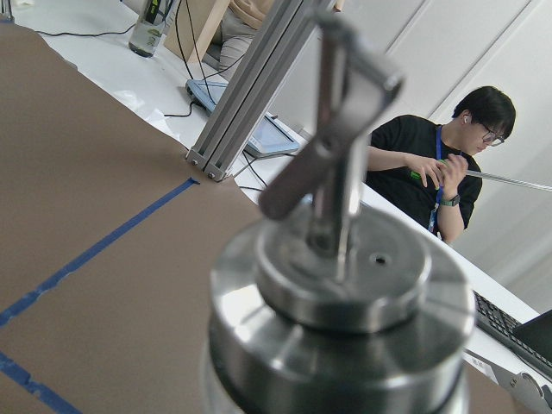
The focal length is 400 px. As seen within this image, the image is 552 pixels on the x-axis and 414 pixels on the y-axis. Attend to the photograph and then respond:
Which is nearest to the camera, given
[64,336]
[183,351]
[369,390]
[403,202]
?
[369,390]

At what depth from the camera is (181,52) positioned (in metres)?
1.205

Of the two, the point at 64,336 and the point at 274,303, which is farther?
the point at 64,336

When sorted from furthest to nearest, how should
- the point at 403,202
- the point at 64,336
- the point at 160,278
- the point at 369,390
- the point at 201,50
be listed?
1. the point at 403,202
2. the point at 201,50
3. the point at 160,278
4. the point at 64,336
5. the point at 369,390

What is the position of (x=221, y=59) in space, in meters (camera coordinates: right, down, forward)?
(-0.213, -0.555, 1.519)

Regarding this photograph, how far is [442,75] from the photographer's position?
7.409 feet

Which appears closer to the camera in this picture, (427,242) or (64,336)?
(427,242)

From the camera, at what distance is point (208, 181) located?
0.609 m

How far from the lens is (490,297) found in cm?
115.1

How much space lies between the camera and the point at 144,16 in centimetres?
103.8

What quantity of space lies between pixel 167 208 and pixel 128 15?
1.003 meters

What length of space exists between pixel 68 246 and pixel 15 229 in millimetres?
49

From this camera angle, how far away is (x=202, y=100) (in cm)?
102.2

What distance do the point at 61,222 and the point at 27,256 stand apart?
56 millimetres

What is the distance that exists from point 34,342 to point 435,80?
239.5cm

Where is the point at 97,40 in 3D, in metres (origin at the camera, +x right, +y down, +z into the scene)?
(-0.457, -0.420, 1.010)

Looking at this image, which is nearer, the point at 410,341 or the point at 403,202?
the point at 410,341

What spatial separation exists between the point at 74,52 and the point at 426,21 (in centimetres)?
191.8

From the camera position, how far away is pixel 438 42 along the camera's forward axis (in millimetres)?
2199

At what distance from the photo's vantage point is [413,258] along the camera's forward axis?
13.0cm

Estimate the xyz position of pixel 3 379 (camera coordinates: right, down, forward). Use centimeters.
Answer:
(-19.7, 12.5, 28.4)

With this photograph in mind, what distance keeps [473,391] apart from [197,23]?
113.0cm

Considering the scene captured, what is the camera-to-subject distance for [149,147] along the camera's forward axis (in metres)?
0.598
